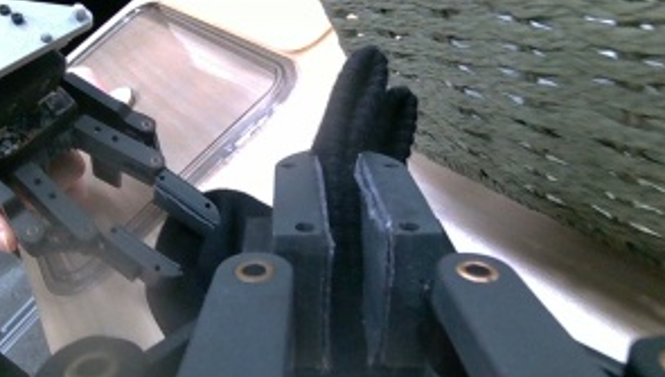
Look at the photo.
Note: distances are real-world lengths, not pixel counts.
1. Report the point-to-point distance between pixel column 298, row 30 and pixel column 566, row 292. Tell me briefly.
My estimate is 21.7 cm.
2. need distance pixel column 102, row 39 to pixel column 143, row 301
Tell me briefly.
35.2 cm
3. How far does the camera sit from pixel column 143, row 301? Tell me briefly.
It's 24.9 cm away.
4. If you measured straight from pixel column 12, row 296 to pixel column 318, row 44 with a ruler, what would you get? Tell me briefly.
It comes to 142.2 cm.
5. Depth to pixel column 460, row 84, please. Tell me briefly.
Its depth is about 16.9 cm.
